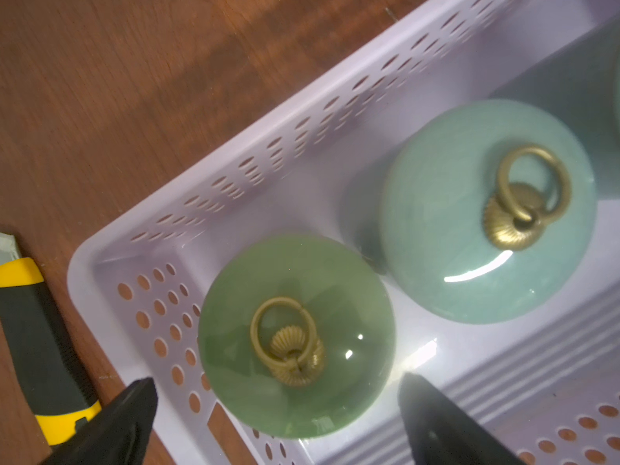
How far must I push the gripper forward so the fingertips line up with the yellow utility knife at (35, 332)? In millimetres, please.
74
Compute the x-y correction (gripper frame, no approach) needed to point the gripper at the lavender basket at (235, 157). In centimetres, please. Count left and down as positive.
1.9, -6.5
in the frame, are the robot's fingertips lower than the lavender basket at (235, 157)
yes
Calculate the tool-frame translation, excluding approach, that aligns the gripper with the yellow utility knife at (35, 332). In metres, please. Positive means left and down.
0.173, 0.053
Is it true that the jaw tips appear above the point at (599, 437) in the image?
yes
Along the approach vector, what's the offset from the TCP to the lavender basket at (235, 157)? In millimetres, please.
48
